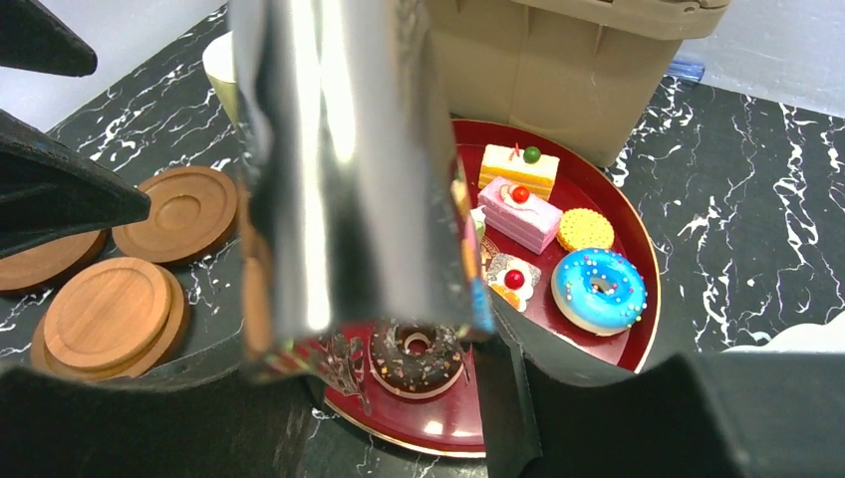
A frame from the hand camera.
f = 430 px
Suppose a robot labels objects in order along a horizontal pass, and the blue doughnut at (608, 309) gets a later label than the chocolate doughnut at (415, 373). Did it start at the right or left?
left

In image pixels, stepping by dx = x of the blue doughnut at (608, 309) minus x of the chocolate doughnut at (415, 373) moves you which way, left or right?
right

Would tapping the tan plastic case at (555, 64) from the right move it closer to the middle of the image?
yes

If you pull the tan plastic case at (555, 64) toward the centre of the photo, on which side of it are you, left or right?
left

